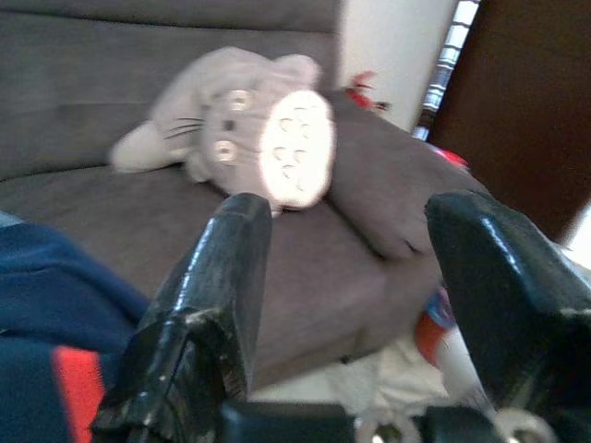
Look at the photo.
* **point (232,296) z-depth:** 2.4 in
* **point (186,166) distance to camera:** 32.2 in
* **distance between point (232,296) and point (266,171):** 26.5 in
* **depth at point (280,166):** 28.9 in
